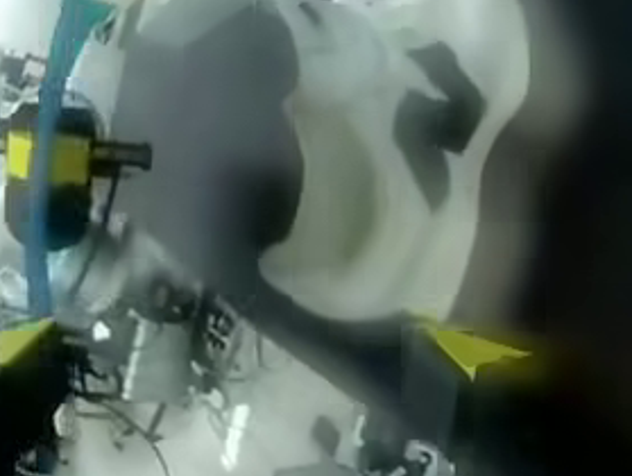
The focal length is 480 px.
Question: hey which is further back, pixel (533, 177) or pixel (295, 320)
Answer: pixel (295, 320)

Question: Is it the case that pixel (608, 37) is closer to the camera than pixel (252, 318)?
Answer: yep

Question: Taking depth into account, what's the distance between pixel (252, 318) and pixel (513, 37), in mm?
Answer: 366

Question: I'm trying to figure out how much farther back pixel (420, 245) is than pixel (578, 282). Any idea, in mm?
Answer: 42

